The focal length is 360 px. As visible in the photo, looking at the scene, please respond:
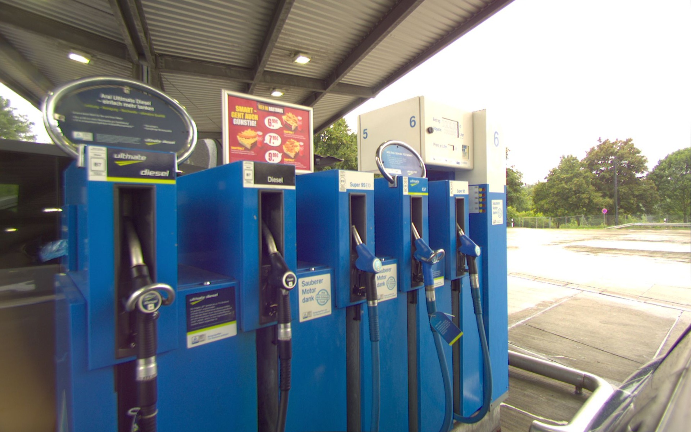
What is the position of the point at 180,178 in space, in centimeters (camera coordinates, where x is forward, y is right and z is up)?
(104, -46, 9)

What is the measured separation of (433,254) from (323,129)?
11743 mm

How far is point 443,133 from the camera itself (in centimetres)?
206

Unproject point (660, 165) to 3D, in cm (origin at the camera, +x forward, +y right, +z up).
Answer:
(5183, 4633, 648)

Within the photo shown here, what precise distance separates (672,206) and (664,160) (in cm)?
680

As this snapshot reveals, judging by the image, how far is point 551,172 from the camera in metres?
54.2

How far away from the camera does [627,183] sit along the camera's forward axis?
1911 inches

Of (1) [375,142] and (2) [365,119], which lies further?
(2) [365,119]

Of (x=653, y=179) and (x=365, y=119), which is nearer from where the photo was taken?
(x=365, y=119)

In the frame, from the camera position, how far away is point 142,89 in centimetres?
104

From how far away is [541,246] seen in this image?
55.2ft

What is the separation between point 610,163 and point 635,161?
8.56 ft

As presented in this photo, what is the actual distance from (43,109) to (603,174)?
193 feet

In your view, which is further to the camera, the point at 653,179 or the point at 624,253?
the point at 653,179

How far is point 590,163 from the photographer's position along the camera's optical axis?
52591mm

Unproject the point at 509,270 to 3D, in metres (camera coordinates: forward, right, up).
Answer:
(9.34, 4.40, -1.49)

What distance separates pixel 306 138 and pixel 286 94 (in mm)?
289

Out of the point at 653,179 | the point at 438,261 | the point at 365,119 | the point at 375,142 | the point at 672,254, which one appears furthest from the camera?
the point at 653,179

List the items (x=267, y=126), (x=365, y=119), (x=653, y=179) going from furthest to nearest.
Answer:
(x=653, y=179)
(x=365, y=119)
(x=267, y=126)

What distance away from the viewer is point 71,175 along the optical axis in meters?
1.90

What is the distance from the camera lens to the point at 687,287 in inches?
289

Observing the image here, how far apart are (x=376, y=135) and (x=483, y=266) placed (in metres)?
8.99

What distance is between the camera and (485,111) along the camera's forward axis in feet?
7.01
